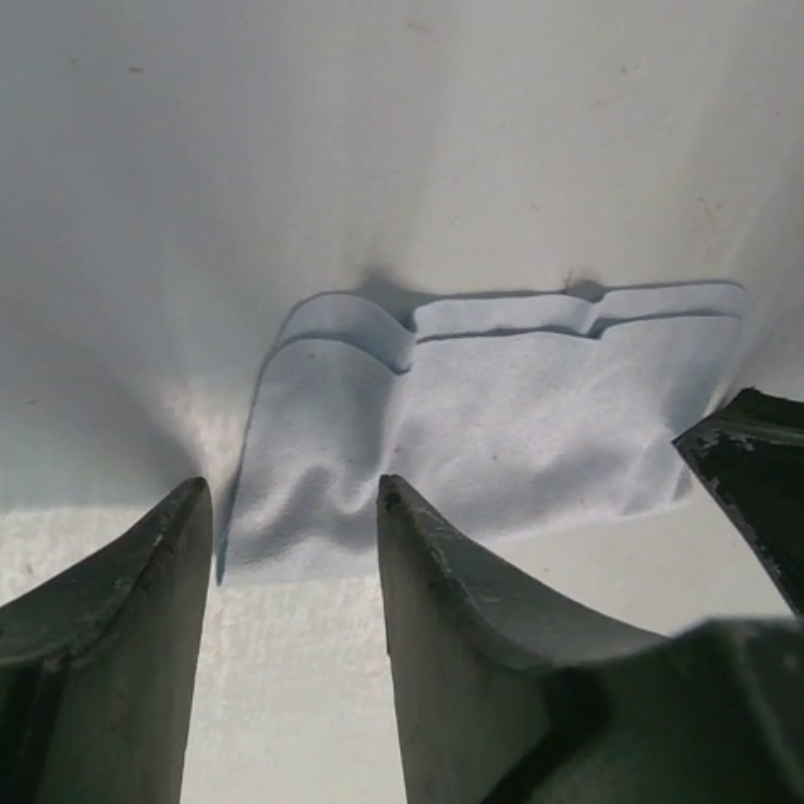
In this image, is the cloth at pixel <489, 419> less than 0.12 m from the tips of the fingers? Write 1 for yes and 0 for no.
1
